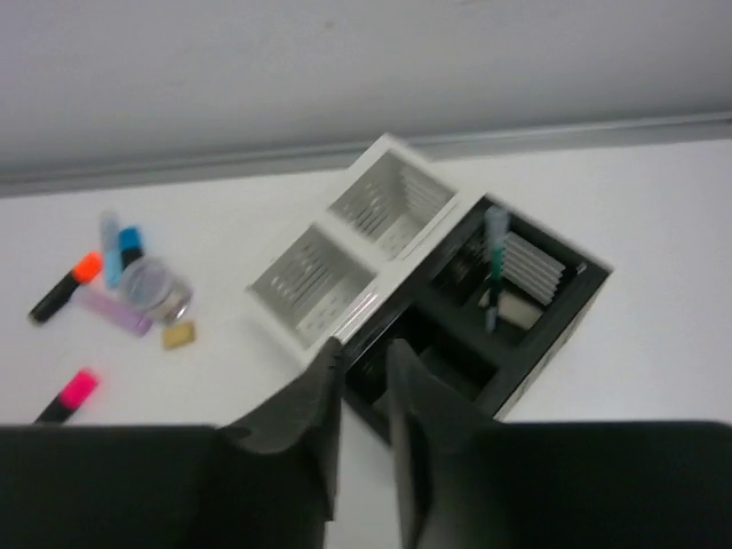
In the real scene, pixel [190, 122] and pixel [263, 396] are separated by 0.602 metres, point to point.
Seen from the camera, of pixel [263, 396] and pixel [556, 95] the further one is pixel [556, 95].
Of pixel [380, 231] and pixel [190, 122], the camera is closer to pixel [380, 231].
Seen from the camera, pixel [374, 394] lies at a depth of 0.378 metres.
